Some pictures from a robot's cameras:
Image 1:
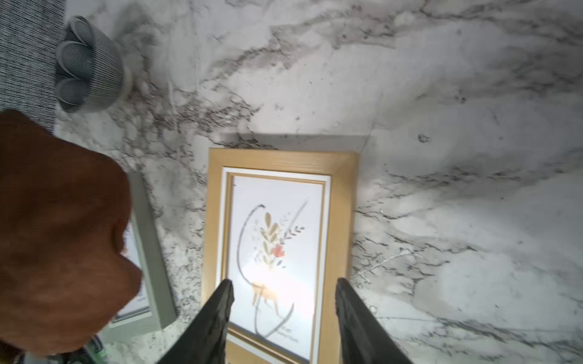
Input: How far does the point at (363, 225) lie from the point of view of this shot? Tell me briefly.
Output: Roughly 0.166 m from the viewpoint.
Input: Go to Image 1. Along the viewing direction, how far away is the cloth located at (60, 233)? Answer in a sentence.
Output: Its depth is about 0.136 m.
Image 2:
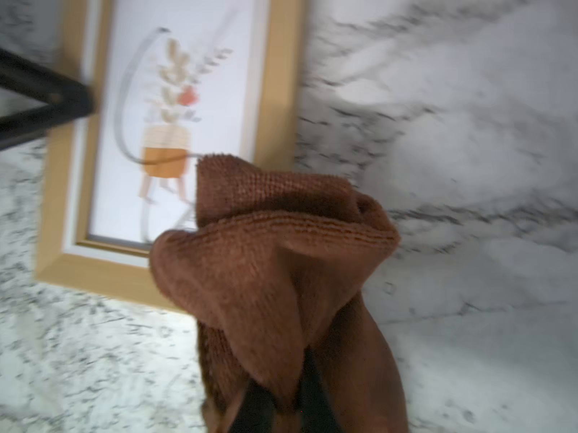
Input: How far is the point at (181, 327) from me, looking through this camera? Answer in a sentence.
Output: Its depth is about 0.144 m.
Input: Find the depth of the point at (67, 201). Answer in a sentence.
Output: I'd say 0.139 m.
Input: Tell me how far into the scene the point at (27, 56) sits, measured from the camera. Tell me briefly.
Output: Roughly 0.165 m.
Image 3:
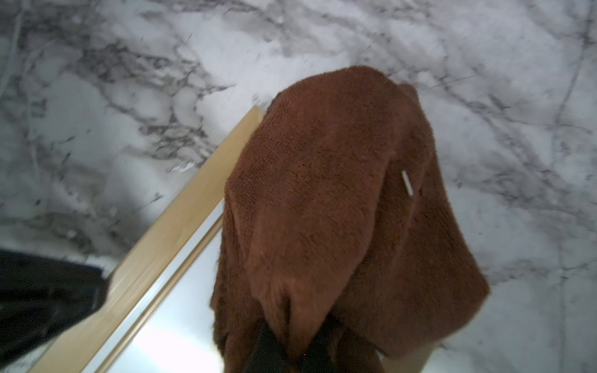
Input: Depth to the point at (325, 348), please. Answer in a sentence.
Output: I'd estimate 0.065 m.
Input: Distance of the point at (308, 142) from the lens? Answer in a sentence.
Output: Its depth is about 0.090 m.
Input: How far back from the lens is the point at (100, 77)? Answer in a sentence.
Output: It's about 0.125 m away.
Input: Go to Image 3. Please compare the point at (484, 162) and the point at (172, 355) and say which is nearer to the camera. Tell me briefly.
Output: The point at (172, 355), I think.
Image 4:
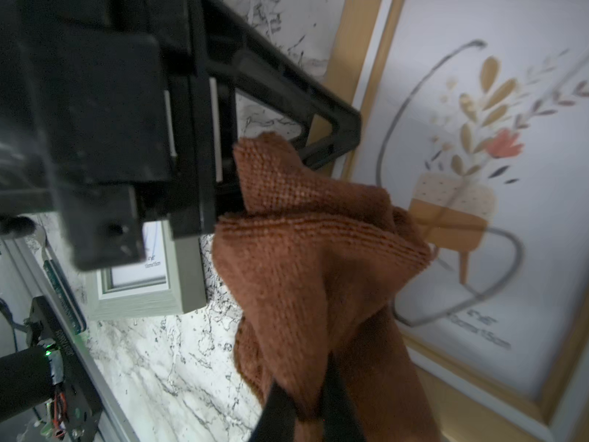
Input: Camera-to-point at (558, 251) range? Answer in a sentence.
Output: Its depth is about 0.092 m.
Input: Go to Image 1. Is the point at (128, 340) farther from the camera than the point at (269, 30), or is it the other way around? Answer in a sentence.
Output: My answer is the point at (128, 340).
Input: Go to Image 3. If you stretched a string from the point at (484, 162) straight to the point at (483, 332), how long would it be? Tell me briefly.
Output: About 0.099 m apart.
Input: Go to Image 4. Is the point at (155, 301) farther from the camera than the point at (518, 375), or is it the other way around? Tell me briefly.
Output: Looks like the point at (155, 301).
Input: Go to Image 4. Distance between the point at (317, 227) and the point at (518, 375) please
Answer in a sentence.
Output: It comes to 0.109 m.
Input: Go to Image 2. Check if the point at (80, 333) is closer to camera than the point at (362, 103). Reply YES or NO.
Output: NO
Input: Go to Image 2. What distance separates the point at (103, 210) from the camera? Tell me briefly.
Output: Estimated at 0.147 m.
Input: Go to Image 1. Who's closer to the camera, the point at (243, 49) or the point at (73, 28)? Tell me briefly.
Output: The point at (243, 49), by the look of it.
